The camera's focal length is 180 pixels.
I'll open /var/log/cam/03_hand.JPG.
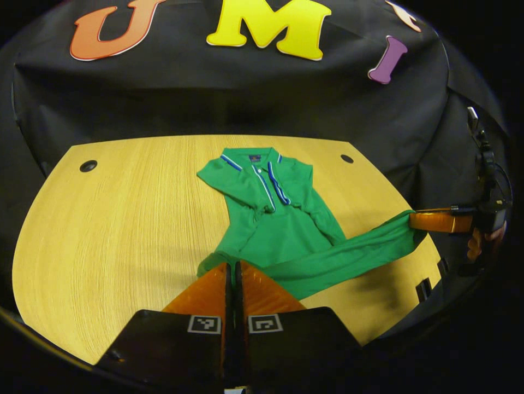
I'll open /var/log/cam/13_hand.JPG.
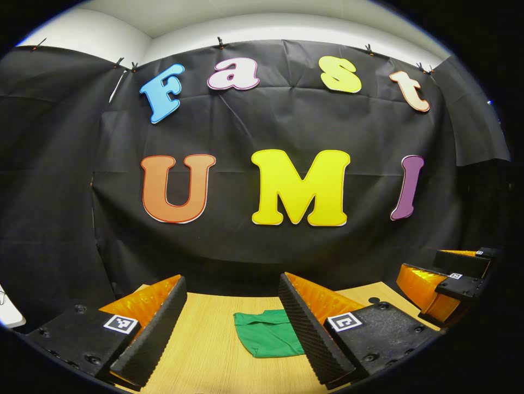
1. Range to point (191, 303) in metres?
0.460 meters
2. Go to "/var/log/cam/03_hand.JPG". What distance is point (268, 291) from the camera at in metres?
0.091 meters
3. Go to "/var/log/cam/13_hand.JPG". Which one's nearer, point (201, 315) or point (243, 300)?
point (201, 315)
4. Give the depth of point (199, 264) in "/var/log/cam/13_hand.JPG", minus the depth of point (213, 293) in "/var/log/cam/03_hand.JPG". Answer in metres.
0.457 meters
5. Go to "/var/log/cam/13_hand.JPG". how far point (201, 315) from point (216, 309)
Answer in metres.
0.059 meters
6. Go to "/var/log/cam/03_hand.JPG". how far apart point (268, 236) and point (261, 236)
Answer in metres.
0.010 meters
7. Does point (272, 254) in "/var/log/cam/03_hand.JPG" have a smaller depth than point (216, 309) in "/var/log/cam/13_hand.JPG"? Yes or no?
yes
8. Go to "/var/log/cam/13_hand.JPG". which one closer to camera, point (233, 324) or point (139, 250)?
point (233, 324)
